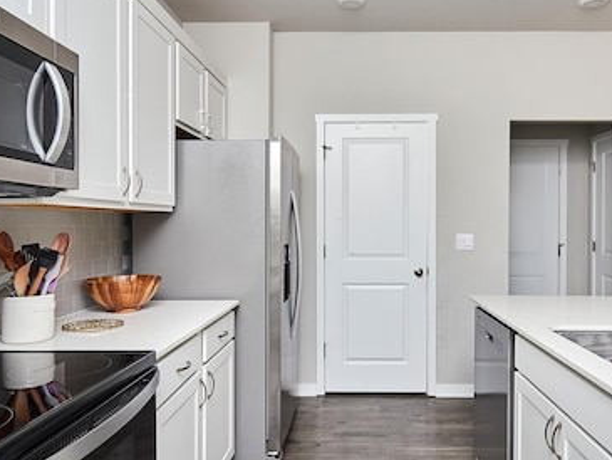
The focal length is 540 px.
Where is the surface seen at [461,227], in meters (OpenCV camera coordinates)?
(1.16, -0.02, 3.95)

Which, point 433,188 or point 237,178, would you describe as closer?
point 237,178

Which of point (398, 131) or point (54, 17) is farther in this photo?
point (398, 131)

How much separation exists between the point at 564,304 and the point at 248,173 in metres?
1.67

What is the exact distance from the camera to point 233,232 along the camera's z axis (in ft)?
9.20

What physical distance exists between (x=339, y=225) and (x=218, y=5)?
1697 mm

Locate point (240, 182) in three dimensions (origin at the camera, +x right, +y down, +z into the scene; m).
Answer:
(-0.33, -0.25, 2.80)

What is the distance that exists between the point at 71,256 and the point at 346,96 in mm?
2320

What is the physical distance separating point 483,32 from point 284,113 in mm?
1599

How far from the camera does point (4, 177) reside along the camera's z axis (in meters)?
1.30

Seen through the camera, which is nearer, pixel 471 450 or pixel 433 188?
pixel 471 450

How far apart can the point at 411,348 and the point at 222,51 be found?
99.3 inches

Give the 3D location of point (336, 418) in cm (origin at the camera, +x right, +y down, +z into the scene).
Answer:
(20, 121, 349)

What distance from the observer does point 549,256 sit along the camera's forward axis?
4838mm

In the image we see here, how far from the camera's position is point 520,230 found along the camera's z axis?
15.8ft

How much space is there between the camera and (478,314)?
263 centimetres

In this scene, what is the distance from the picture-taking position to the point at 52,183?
1.50 meters

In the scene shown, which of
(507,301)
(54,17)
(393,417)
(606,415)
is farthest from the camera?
(393,417)

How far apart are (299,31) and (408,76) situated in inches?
34.3

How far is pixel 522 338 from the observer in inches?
79.5

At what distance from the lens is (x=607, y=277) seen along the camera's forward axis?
4394mm

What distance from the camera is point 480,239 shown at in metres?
3.94

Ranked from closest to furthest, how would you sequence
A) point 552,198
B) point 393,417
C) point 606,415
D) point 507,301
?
point 606,415, point 507,301, point 393,417, point 552,198
